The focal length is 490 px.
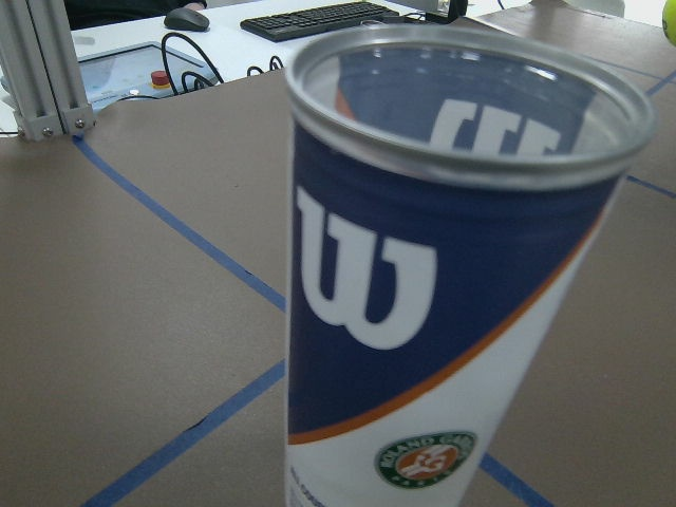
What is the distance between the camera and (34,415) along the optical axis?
0.265 m

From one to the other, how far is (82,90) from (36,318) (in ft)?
0.921

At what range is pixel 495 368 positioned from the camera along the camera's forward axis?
0.118 metres

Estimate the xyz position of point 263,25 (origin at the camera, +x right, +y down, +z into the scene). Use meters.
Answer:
(-0.180, -0.554, 1.182)

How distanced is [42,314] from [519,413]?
307 millimetres

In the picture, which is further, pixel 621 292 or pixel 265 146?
pixel 265 146

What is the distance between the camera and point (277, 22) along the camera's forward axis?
3.960 ft

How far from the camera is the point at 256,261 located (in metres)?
0.377

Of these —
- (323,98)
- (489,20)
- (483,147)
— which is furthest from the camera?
(489,20)

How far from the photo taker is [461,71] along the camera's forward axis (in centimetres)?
13.6

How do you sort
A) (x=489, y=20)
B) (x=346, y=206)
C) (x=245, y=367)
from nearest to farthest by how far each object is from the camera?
1. (x=346, y=206)
2. (x=245, y=367)
3. (x=489, y=20)

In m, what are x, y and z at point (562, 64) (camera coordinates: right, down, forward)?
(0.057, -0.048, 0.124)

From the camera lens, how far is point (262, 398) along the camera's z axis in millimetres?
284

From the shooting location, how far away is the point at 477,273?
9.4cm

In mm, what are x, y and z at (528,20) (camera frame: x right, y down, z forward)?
(402, -496, 1032)

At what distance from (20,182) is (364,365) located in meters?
0.440

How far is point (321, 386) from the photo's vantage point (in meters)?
0.129

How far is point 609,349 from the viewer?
33.2 cm

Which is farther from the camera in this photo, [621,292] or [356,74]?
[621,292]

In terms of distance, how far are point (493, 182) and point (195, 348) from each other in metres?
0.262

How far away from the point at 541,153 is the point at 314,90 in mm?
67

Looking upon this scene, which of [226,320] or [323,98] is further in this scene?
[226,320]
